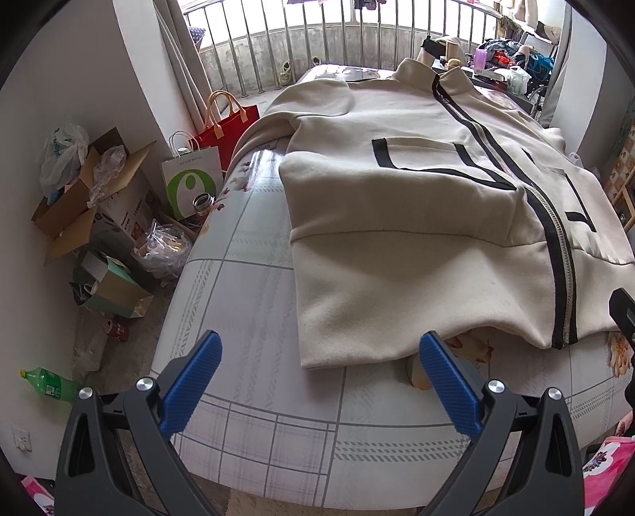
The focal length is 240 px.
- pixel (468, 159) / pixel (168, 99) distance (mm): 1016
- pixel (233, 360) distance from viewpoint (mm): 142
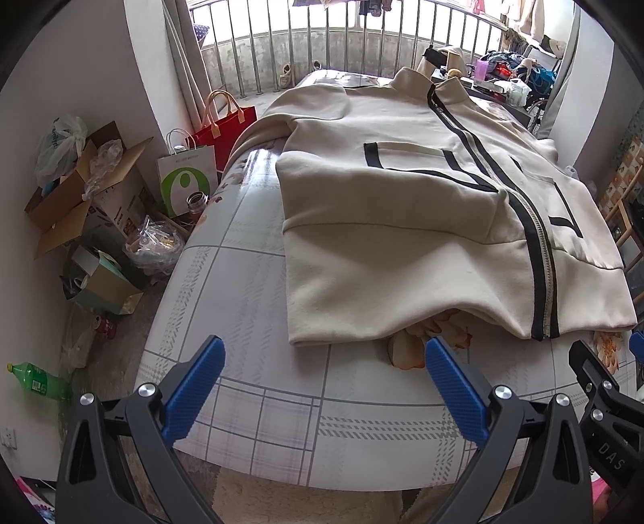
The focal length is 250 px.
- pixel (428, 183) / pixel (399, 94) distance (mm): 361
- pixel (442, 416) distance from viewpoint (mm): 126
